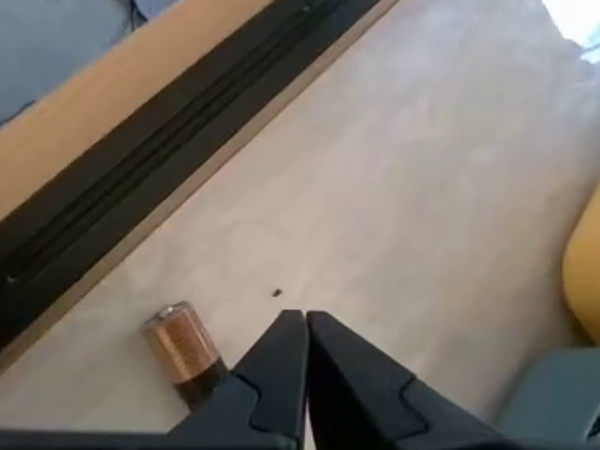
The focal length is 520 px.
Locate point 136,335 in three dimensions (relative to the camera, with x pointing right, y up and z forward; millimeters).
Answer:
(-42, -28, 126)

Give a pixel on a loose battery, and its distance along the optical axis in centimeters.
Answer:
(184, 348), 12.4 centimeters

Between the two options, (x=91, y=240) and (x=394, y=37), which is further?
(x=394, y=37)

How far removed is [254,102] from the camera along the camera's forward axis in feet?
0.471

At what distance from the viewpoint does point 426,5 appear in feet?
0.659

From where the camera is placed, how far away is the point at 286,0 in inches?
5.95

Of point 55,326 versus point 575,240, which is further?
point 575,240

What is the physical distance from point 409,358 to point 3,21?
0.883 m

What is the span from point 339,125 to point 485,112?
0.073 metres

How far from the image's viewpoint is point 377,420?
63 millimetres

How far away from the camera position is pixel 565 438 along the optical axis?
6.37 inches

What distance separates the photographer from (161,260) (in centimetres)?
13.3

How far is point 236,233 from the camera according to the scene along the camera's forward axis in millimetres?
146

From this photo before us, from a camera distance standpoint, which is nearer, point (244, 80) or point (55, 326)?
point (55, 326)

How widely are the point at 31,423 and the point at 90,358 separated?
1.9 cm

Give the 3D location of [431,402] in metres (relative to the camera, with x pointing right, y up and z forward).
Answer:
(0.017, -0.023, 0.068)

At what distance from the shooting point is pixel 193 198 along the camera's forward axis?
0.140 meters

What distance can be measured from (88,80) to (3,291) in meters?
0.054
